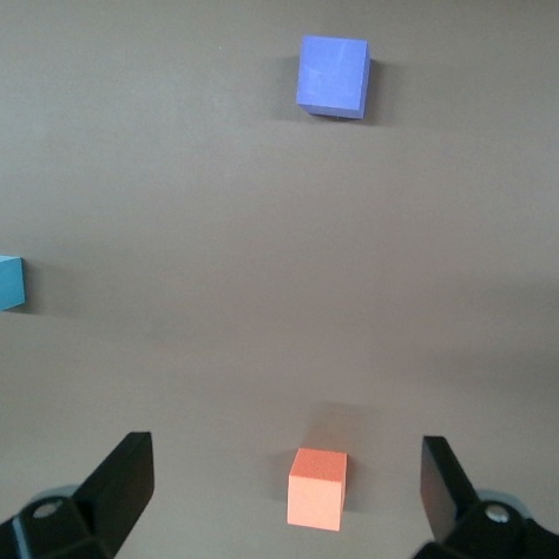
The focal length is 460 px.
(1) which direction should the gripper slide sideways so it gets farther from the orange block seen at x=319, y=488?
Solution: Left.
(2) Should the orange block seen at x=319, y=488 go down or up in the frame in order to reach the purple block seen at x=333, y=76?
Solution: Up.
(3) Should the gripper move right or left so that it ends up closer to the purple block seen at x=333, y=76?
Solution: Right.
